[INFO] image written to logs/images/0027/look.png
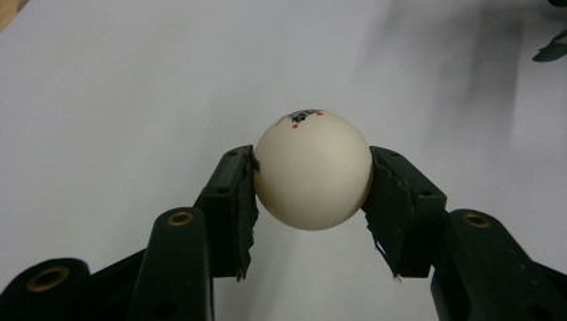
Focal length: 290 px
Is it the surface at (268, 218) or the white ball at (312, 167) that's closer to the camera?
The white ball at (312, 167)
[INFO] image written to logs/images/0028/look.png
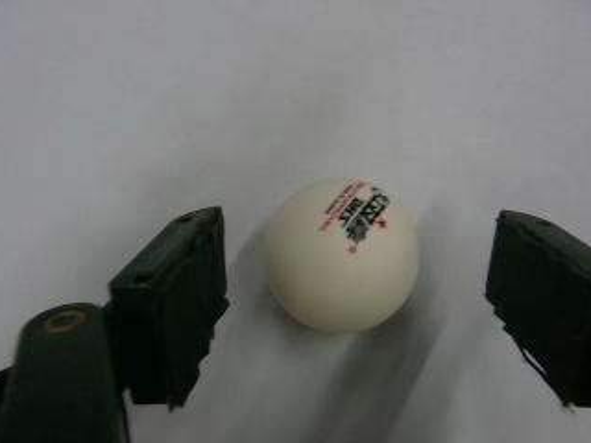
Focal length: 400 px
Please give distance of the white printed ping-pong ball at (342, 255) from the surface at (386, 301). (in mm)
18 mm
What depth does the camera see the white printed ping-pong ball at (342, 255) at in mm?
89 mm
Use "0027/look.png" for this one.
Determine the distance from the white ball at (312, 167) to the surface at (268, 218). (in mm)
141 mm
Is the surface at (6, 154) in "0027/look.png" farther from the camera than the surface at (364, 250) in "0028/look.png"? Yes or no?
Yes
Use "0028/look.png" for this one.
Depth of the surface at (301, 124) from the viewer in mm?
142 mm
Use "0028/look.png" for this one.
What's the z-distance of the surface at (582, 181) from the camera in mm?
136 mm
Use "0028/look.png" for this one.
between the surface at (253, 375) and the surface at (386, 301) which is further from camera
The surface at (253, 375)
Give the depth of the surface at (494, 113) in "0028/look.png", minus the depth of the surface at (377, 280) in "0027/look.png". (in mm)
-50 mm
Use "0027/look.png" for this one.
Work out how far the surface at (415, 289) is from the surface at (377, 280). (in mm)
25 mm
